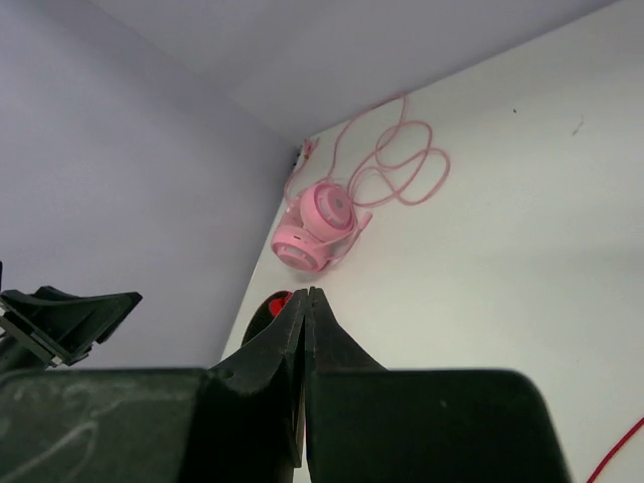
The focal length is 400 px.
<question>Which of the point at (x=509, y=158) and the point at (x=612, y=387) is at the greater distance from the camera?</question>
<answer>point at (x=509, y=158)</answer>
<question>what is distance of the point at (x=410, y=213) to the camera
[mm] Digits only.</question>
<answer>598</answer>
<question>Estimate the distance from the camera to the point at (x=620, y=445). [mm] Digits only.</question>
<answer>303</answer>
<question>Give me the depth of the point at (x=37, y=275). [mm] Digits only.</question>
<answer>711</answer>
<question>Estimate how far from the lens the point at (x=445, y=86) is. [mm] Digits only.</question>
<answer>670</answer>
<question>Guess how far the point at (x=427, y=191) is from the lens. [mm] Digits only.</question>
<answer>591</answer>
